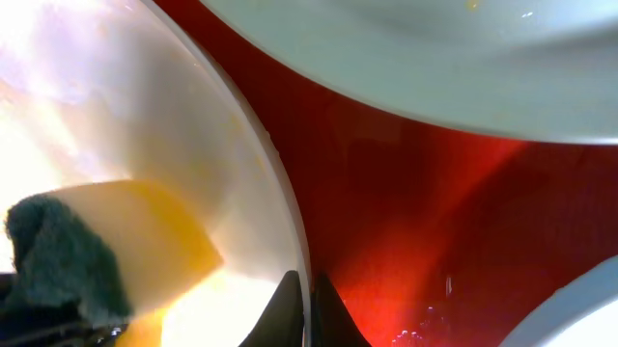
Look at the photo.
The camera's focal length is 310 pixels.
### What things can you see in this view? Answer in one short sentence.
I can see pale round dishes, a yellow and dark green sponge, a red surface and dark gripper tips.

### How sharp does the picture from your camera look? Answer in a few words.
Soft and somewhat blurry.

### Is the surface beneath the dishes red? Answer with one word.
Yes

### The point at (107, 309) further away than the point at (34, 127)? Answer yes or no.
No.

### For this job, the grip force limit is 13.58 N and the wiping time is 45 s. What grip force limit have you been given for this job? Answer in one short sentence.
The grip force limit is 13.58 N.

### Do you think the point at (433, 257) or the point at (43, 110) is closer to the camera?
point at (433, 257)

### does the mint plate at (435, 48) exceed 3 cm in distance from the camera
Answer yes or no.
Yes.

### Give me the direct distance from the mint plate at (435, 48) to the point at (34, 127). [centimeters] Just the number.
15

